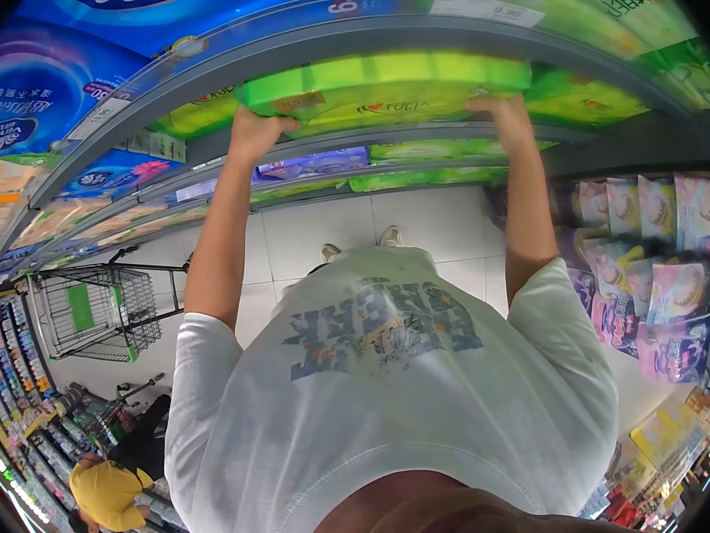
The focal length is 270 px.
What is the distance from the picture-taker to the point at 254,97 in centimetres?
22.7

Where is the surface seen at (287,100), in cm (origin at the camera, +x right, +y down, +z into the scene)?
(-6.9, -17.3, 24.1)

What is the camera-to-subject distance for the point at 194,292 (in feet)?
0.945

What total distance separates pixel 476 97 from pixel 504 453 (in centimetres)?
38.1

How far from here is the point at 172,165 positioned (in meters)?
0.485

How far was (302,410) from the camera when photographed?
0.636 ft

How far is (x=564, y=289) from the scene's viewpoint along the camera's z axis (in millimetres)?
257

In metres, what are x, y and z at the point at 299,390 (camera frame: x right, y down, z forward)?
(-0.047, 0.105, 0.211)

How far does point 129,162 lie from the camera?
1.217 ft

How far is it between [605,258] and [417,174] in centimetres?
78.2

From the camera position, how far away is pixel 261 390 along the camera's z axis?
214 millimetres

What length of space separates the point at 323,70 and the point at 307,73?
0.056ft

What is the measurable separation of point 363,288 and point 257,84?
261 millimetres

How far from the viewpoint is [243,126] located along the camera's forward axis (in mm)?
282

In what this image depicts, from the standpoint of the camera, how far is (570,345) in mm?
188

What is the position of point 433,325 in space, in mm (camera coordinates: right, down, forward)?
(76, 57, 255)
